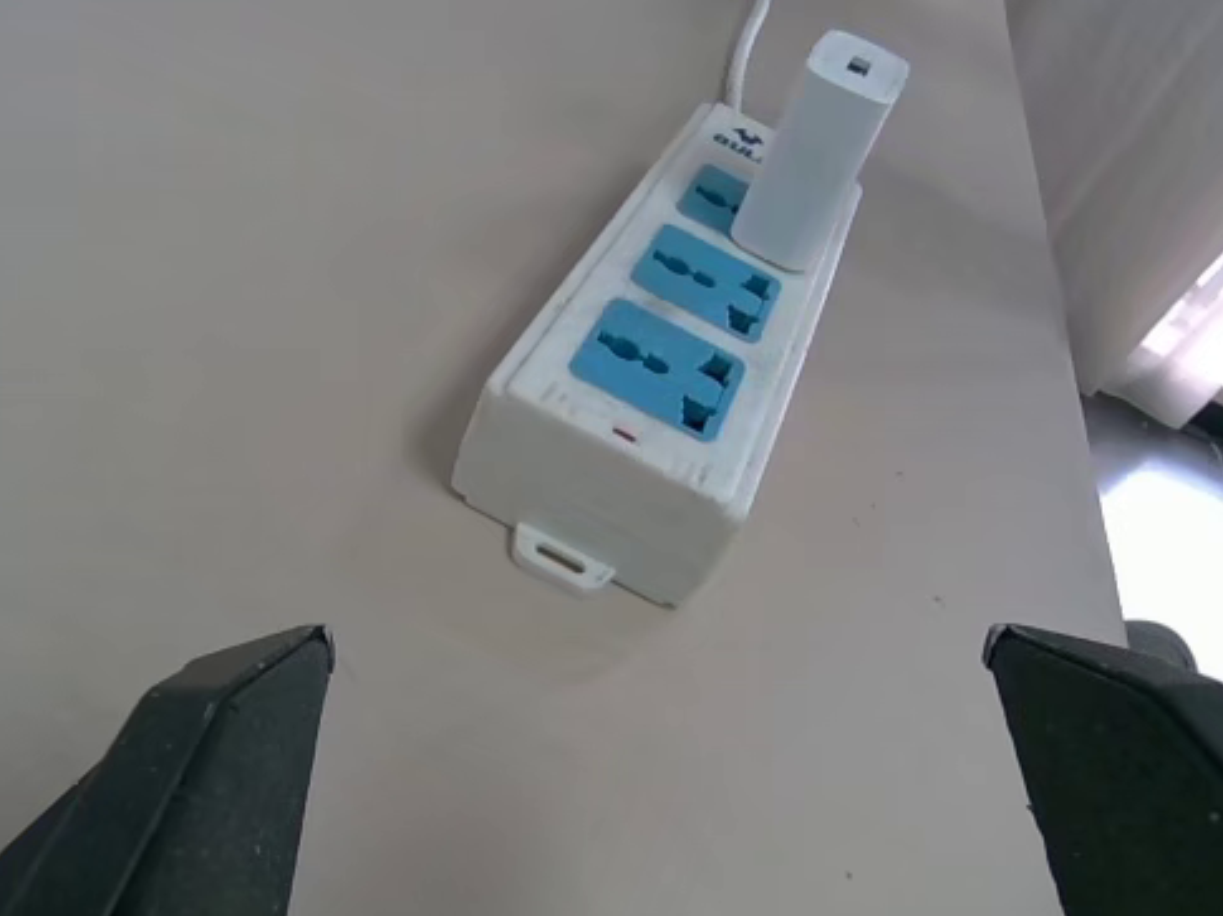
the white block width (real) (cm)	2.1
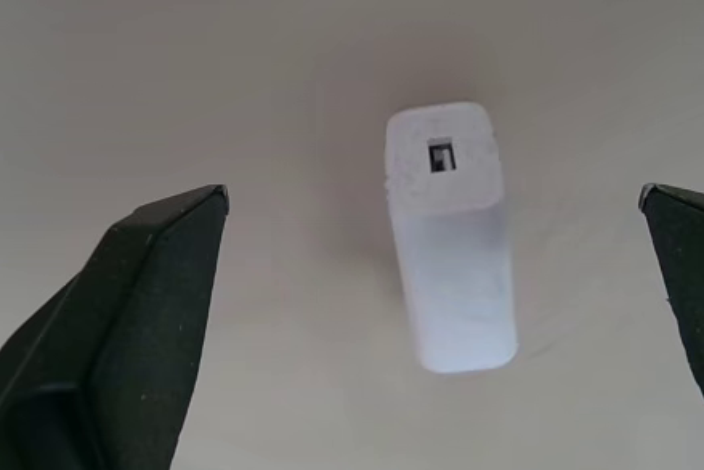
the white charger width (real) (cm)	2.0
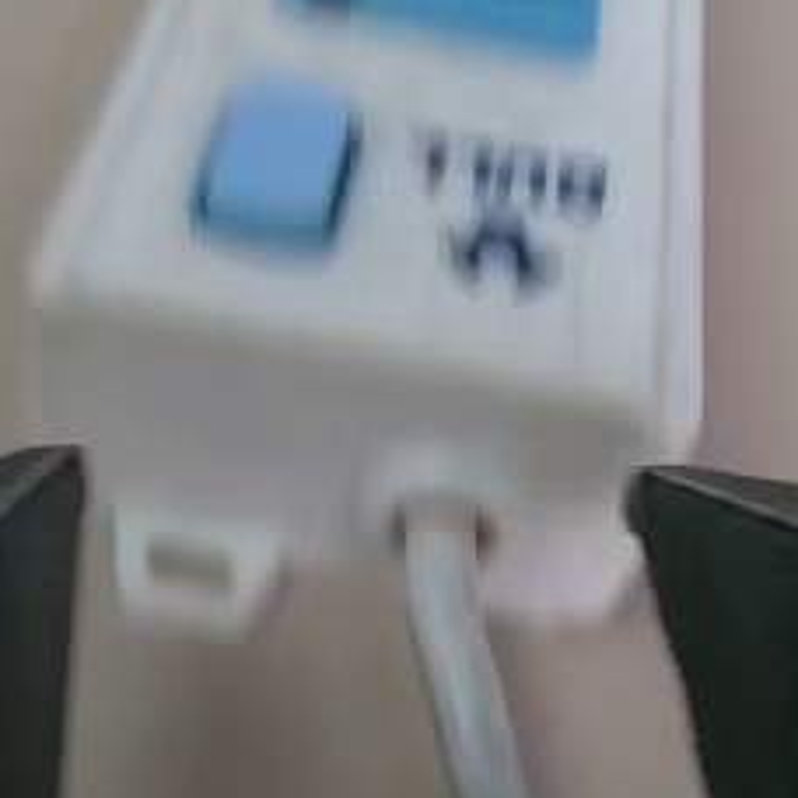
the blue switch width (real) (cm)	1.3
